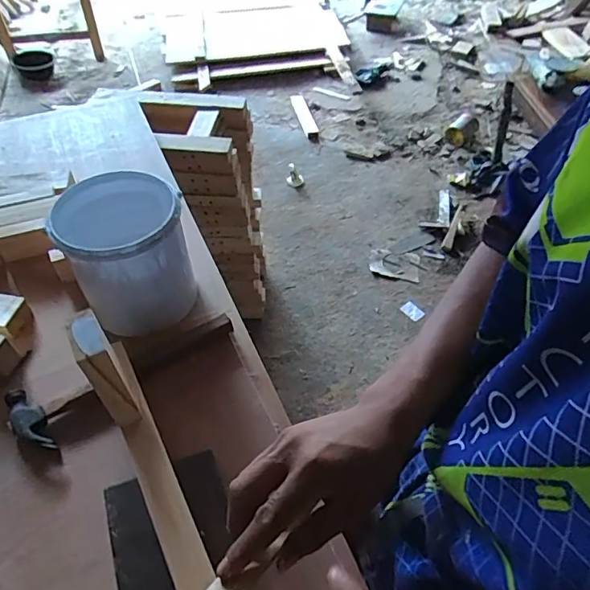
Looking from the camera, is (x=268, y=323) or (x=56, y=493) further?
(x=268, y=323)

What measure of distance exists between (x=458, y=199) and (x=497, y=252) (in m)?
2.02

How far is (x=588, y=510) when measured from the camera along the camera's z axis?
214 millimetres

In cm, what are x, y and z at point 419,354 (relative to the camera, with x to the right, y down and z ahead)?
(10.2, 4.8, 39.8)

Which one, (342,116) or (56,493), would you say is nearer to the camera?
(56,493)

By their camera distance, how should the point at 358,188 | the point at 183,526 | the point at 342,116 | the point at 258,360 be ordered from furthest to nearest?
1. the point at 342,116
2. the point at 358,188
3. the point at 258,360
4. the point at 183,526

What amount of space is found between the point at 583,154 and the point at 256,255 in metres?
1.37

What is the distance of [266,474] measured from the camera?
33.2 cm

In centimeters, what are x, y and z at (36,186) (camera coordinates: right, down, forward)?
(-50.9, -21.3, 95.8)

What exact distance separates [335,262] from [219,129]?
2.747 ft

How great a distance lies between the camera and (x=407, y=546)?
434 millimetres

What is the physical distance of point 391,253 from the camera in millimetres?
2043

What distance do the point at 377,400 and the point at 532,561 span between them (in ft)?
0.51

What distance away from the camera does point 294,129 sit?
270.7cm

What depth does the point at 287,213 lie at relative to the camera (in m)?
2.22

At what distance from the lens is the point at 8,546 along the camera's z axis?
57.3cm

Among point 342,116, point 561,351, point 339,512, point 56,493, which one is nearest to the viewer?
point 561,351

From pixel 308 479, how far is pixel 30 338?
2.077ft

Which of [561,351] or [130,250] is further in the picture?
[130,250]

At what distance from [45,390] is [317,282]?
1330mm

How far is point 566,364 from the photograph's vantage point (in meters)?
0.23

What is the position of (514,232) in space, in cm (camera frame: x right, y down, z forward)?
(19.2, -5.4, 42.6)

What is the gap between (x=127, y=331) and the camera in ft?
2.54
